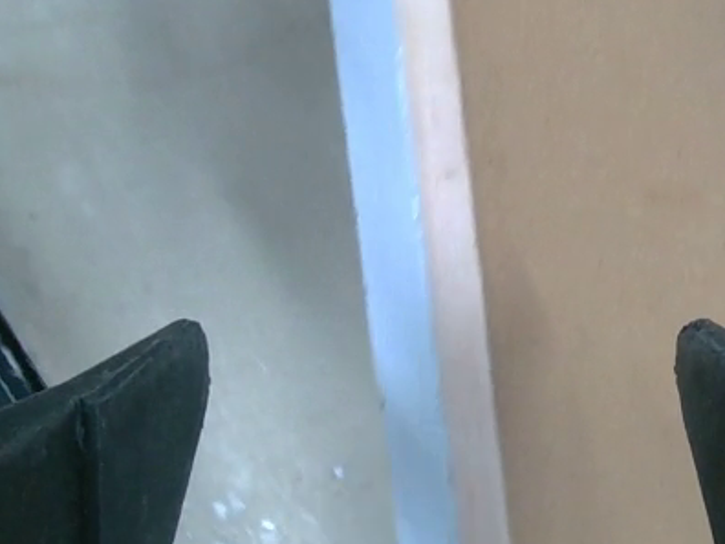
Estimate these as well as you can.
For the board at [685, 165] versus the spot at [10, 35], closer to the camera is the board at [685, 165].
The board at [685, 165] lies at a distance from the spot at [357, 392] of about 21 cm.
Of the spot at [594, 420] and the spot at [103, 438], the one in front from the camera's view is the spot at [103, 438].
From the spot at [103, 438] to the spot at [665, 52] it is 17 cm.
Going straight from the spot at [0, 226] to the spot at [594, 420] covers 30 cm.
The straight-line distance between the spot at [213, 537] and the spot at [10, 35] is 25 cm.
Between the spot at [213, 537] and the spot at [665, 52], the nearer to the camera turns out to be the spot at [665, 52].
